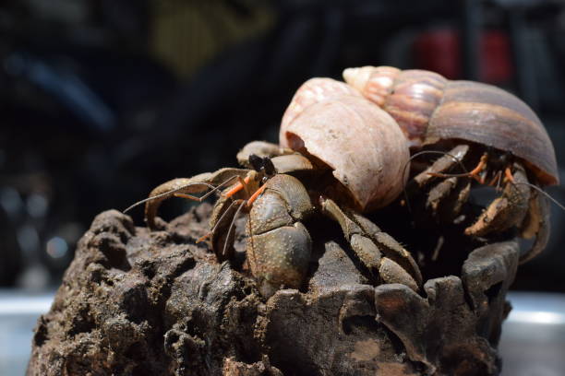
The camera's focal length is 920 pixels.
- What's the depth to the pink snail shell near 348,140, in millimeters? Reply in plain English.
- From the viewpoint of this photo, the pink snail shell near 348,140 is 278 millimeters away.
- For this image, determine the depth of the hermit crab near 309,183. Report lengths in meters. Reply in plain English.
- The camera sees the hermit crab near 309,183 at a depth of 0.289 meters.
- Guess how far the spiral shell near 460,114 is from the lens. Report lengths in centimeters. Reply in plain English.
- The camera is separated from the spiral shell near 460,114 by 30.5 centimeters.
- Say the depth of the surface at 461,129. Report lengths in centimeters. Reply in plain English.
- The surface at 461,129 sits 30.3 centimeters from the camera.
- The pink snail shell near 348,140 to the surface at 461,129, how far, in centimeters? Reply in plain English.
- The pink snail shell near 348,140 and the surface at 461,129 sit about 4.7 centimeters from each other.
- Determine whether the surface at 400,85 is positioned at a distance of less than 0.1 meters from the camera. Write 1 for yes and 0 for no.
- 0
